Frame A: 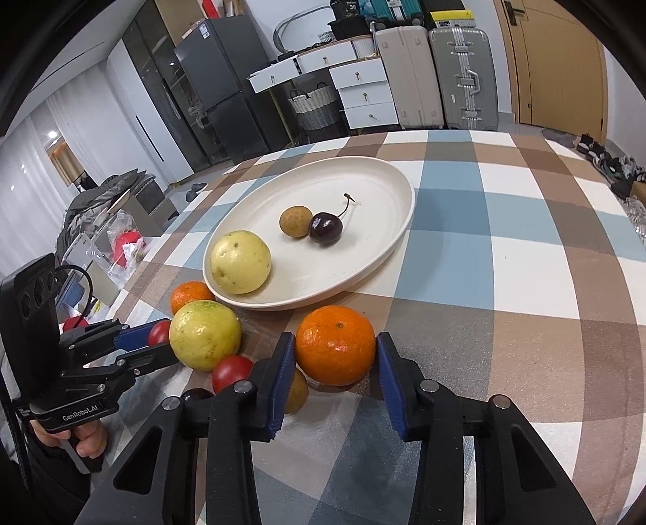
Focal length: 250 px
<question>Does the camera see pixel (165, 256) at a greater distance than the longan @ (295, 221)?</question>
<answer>yes</answer>
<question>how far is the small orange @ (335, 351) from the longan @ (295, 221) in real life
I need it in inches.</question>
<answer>about 5.1 in</answer>
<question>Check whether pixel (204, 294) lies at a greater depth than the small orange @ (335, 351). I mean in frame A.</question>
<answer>yes</answer>
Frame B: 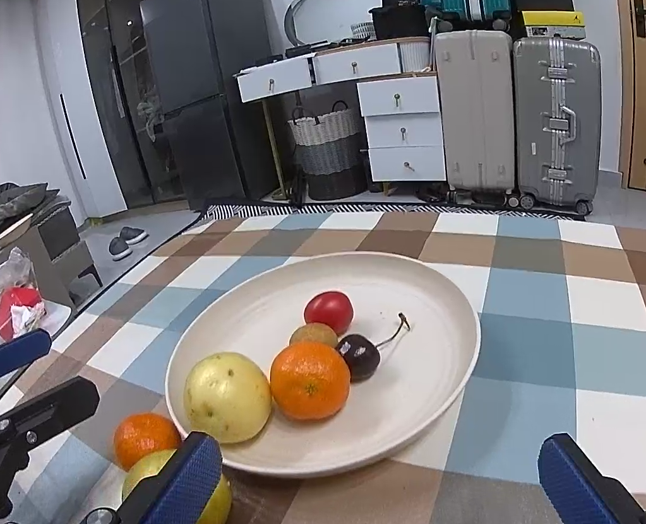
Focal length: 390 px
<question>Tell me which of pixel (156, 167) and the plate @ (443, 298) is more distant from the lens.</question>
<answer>pixel (156, 167)</answer>
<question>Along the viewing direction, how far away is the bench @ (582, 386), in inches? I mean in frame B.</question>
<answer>about 6.9 in</answer>
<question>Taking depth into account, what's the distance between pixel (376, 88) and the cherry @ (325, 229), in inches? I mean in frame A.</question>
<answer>about 60.1 in</answer>
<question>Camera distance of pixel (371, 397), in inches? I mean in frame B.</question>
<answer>about 8.1 in</answer>
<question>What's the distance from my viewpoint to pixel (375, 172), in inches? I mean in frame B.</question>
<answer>about 68.2 in</answer>
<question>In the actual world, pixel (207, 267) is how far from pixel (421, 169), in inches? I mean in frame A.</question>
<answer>about 9.4 in</answer>
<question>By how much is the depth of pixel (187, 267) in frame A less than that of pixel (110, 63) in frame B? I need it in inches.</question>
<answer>76.4 in</answer>
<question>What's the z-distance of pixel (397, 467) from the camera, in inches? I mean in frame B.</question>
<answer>about 6.5 in</answer>
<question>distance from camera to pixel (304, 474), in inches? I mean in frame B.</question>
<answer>about 5.7 in</answer>
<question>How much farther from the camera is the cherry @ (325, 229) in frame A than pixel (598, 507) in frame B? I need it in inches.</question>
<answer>5.3 in</answer>
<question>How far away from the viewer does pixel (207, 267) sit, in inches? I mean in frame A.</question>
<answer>about 7.7 in</answer>
